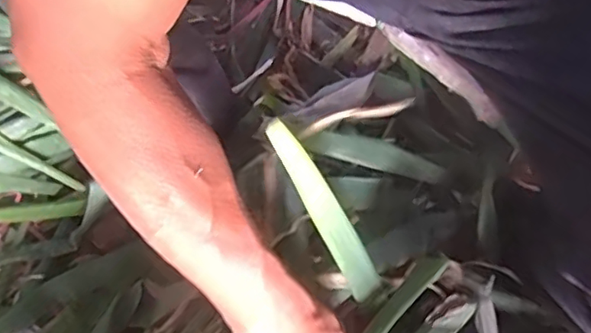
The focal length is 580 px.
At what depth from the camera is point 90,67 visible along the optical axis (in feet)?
1.017

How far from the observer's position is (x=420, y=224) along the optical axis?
613 millimetres

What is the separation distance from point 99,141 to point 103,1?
0.084 metres

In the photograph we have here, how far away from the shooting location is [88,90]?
0.317 m

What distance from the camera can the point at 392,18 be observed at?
0.479 metres

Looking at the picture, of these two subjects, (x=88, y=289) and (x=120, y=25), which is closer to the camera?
(x=120, y=25)

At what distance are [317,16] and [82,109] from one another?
0.554 metres

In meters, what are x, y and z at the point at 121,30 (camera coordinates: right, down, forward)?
(-0.089, -0.070, 0.298)

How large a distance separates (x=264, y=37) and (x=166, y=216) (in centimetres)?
51.0

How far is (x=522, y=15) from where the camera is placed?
0.406m

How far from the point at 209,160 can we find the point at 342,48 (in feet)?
1.516

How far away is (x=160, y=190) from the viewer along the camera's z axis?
34.6 centimetres

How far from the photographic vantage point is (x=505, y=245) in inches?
22.50

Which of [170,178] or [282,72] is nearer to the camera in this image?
[170,178]

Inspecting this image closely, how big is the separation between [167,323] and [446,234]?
1.002 ft

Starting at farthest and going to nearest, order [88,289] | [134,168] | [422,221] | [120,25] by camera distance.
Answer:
[88,289], [422,221], [134,168], [120,25]

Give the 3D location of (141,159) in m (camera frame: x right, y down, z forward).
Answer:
(-0.090, -0.004, 0.338)

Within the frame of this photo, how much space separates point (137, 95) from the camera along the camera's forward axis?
32.7cm

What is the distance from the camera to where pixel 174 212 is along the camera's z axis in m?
0.359

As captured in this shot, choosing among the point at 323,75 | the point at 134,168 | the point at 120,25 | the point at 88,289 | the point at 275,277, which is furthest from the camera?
the point at 323,75

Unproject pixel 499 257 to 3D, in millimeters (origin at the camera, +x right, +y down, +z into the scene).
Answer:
(201, 89, 572)

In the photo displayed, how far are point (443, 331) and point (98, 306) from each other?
1.299ft
